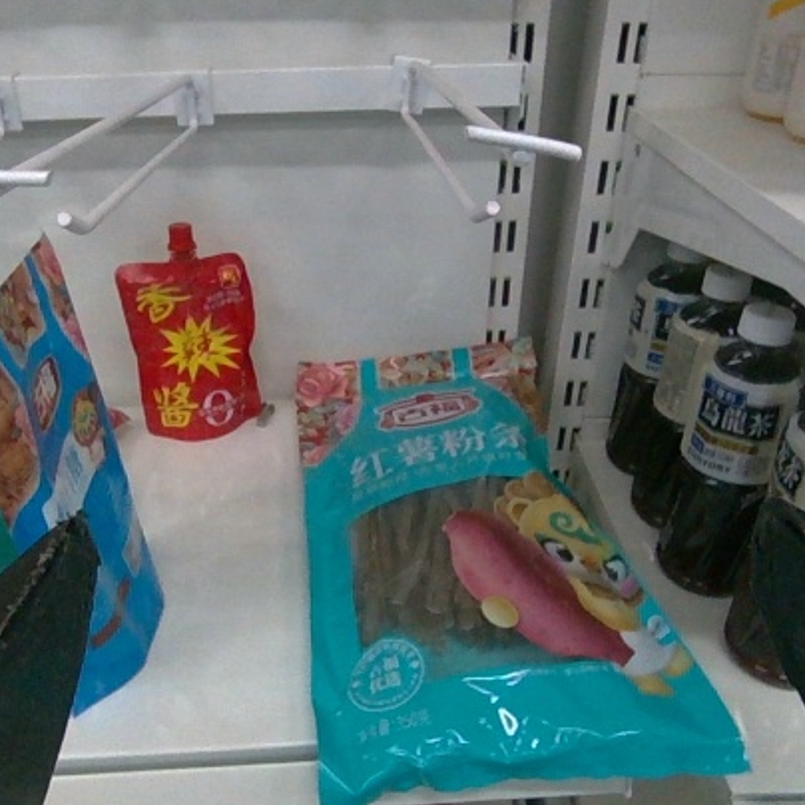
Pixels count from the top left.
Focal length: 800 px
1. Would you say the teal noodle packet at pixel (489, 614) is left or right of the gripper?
right
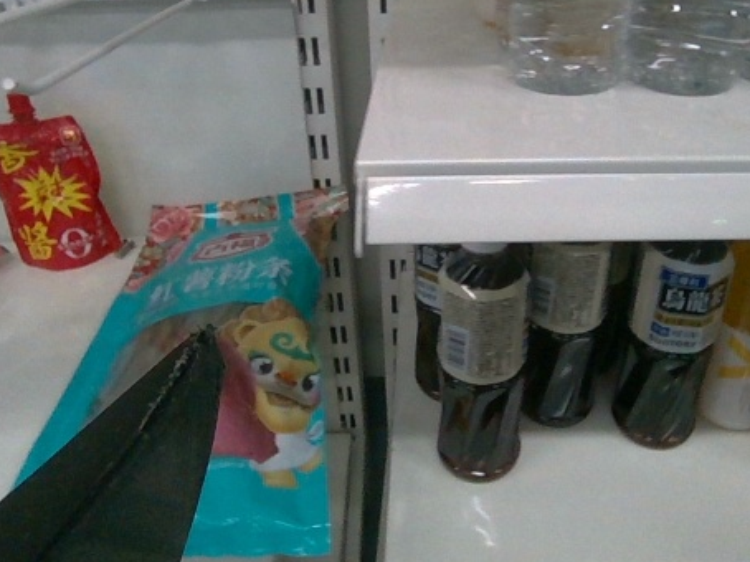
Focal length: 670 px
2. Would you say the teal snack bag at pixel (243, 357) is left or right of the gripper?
left
